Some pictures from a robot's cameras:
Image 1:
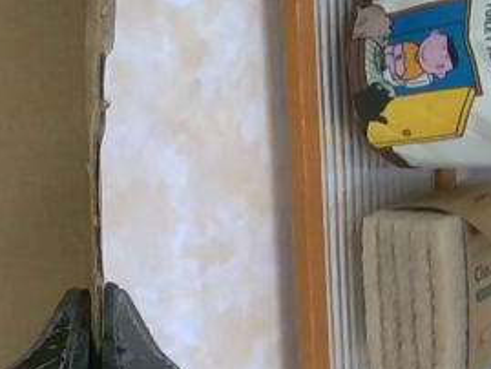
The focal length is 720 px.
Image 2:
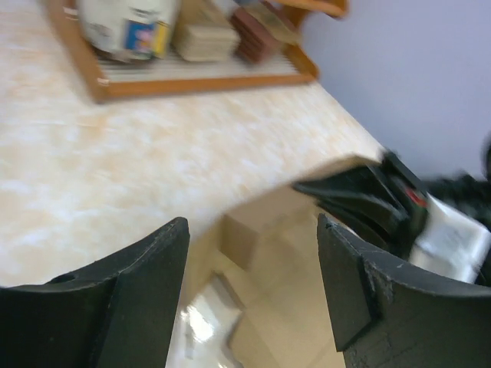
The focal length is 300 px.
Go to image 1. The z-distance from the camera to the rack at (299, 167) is 38.8cm.
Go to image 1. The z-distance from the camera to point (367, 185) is 44.8cm.
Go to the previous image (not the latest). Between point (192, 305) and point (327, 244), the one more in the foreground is point (192, 305).
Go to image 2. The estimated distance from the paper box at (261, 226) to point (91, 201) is 18.6cm.
